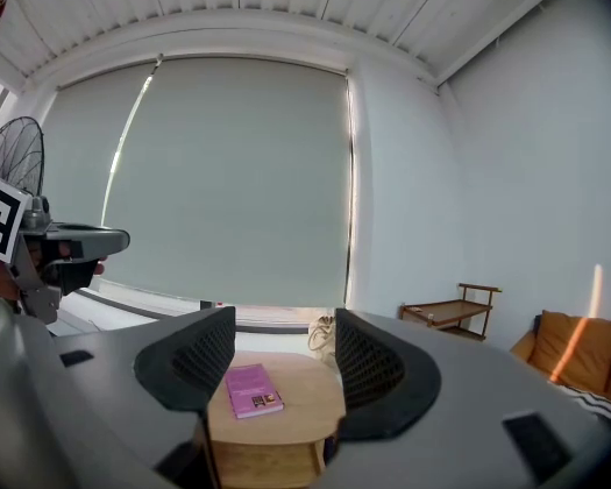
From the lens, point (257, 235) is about 105 centimeters away.
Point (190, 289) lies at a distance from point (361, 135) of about 157 centimeters.
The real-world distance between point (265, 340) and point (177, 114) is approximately 171 centimeters.
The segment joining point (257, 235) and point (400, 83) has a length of 182 centimeters.
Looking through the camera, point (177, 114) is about 87 centimeters away.
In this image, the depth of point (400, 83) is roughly 111 centimeters.
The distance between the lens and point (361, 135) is 110 centimeters.
